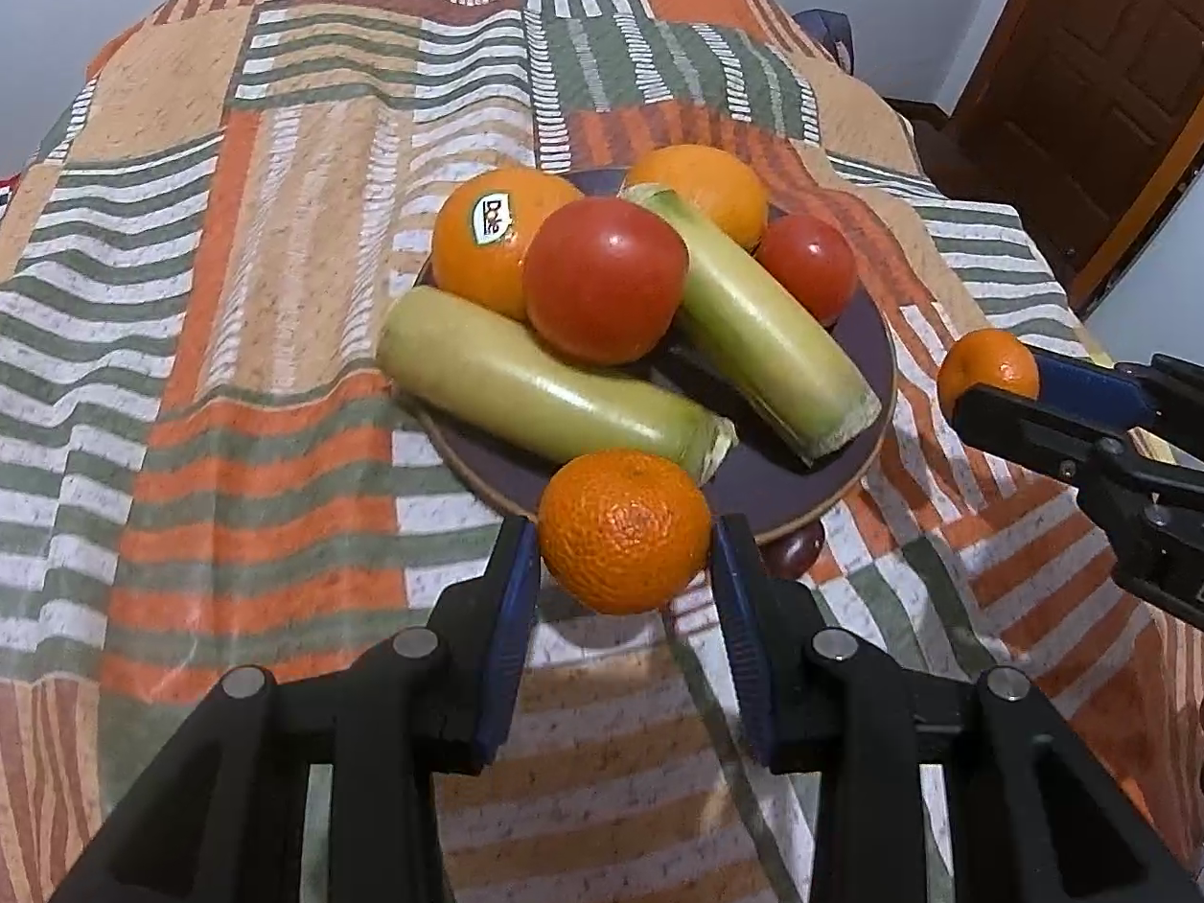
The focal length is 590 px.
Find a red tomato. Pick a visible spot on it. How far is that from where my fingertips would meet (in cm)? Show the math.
Where the fingertips would meet: pixel (628, 536), depth ≈ 13.1 cm
Red tomato: pixel (810, 259), depth ≈ 21.9 cm
Ahead = object depth - fingertip depth = 21.9 - 13.1 = 8.8 cm
Right of the fingertips ≈ 7.1 cm
Down from the fingertips ≈ -8.3 cm
Total distance = √(ahead² + right² + down²) = √(8.8² + 7.1² + (-8.3)²) = 14.0 cm
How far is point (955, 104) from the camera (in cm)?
178.2
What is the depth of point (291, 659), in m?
0.140
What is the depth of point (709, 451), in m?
0.173
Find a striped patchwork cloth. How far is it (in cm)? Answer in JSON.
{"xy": [150, 467], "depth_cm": 16.4}
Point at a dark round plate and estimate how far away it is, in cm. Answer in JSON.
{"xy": [762, 484], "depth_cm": 19.6}
